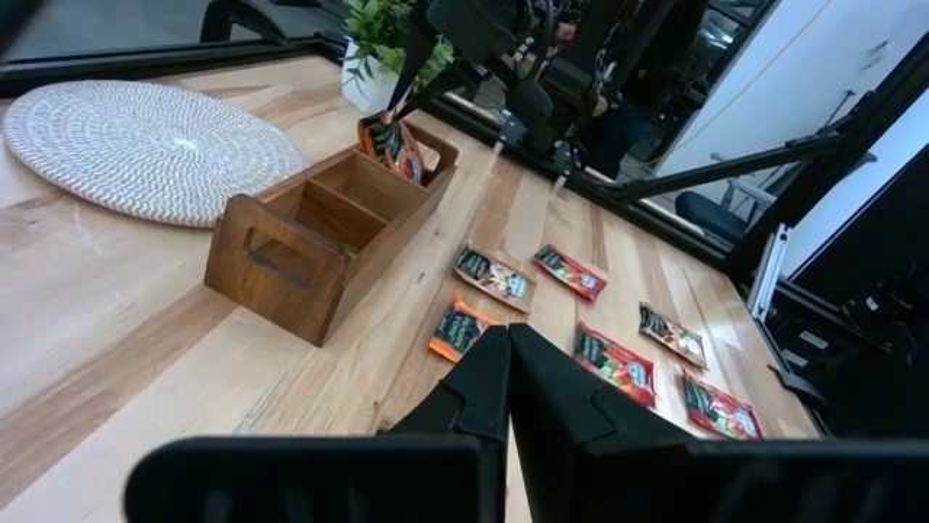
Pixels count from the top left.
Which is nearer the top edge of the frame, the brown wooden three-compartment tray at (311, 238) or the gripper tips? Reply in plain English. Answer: The brown wooden three-compartment tray at (311, 238) is closer to the top edge than the gripper tips.
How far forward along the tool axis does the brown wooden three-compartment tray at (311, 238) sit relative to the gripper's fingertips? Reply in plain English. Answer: Projected onto the approach axis, the distance from the fingertips to the brown wooden three-compartment tray comes to 0.136 meters.
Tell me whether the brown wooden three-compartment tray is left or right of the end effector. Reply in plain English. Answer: The side of the gripper that the brown wooden three-compartment tray is on is the left.
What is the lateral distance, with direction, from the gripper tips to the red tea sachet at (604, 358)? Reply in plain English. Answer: Taken left-right from the claw, the red tea sachet at (604, 358) is located 0.103 meters to the right.
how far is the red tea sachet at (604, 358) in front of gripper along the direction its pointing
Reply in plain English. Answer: Only counting the approach direction, the red tea sachet at (604, 358) is forward of the fingertip plane by 0.247 meters.
